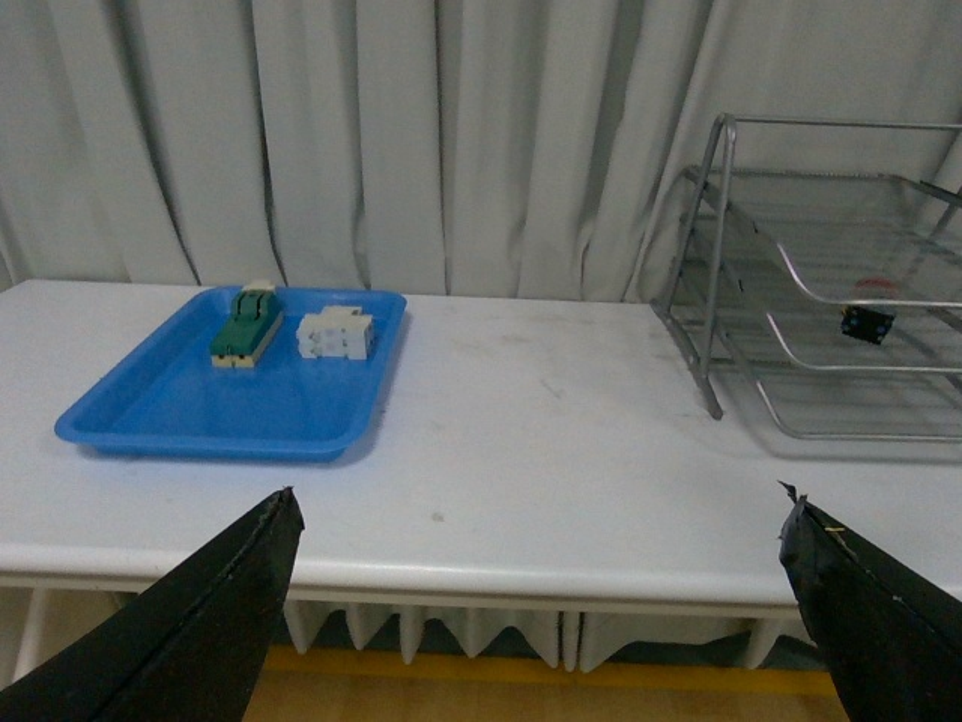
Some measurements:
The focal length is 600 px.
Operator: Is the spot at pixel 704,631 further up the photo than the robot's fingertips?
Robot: no
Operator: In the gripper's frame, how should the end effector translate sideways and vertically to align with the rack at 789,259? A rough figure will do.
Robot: 0.23 meters to the right and 0.09 meters down
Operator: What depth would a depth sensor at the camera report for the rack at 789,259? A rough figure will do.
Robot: about 0.46 meters
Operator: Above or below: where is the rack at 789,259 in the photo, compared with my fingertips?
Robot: above
